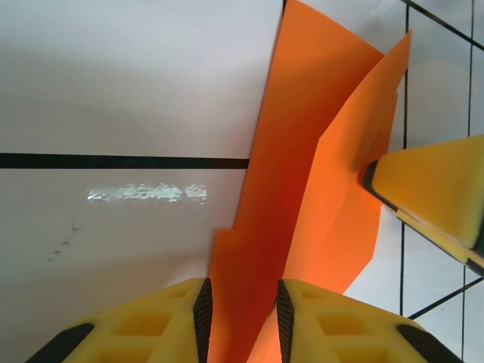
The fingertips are 0.8 inches off the table.
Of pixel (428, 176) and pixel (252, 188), pixel (252, 188) is lower.
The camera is 3.8 inches above the table.
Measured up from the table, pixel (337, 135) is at 0.8 inches.
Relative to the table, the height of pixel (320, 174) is 0.7 inches.
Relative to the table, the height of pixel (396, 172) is 1.4 inches.
